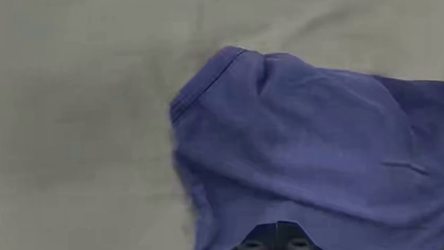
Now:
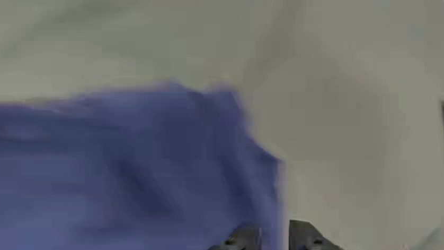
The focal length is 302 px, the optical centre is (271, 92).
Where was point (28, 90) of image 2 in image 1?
[316, 64]
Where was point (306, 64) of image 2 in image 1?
out of view
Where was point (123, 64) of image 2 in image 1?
[370, 50]
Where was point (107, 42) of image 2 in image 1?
[356, 35]
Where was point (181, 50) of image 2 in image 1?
[399, 42]
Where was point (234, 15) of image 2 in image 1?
[419, 20]
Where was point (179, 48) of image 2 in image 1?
[397, 41]
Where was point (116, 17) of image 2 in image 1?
[355, 19]
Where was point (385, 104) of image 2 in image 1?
out of view
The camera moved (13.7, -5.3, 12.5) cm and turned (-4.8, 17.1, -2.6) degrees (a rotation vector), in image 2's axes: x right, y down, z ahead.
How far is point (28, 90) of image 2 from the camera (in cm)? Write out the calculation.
In image 1: (316, 64)
Lens distortion: too large to triangulate
Depth ≈ 17.7 cm
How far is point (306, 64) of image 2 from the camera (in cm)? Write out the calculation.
In image 1: out of view, so can't triangulate
Depth ≈ 35.6 cm
